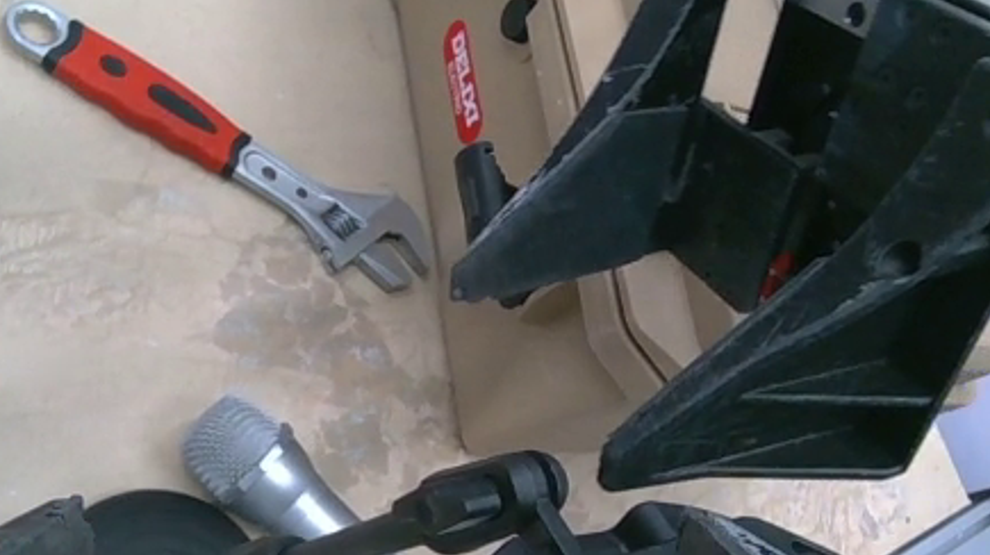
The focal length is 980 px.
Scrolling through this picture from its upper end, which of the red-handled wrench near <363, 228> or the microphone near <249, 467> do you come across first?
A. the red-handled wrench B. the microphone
A

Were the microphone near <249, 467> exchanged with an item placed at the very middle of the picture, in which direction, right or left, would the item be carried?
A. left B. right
A

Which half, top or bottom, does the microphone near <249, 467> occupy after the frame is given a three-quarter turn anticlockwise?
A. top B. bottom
A

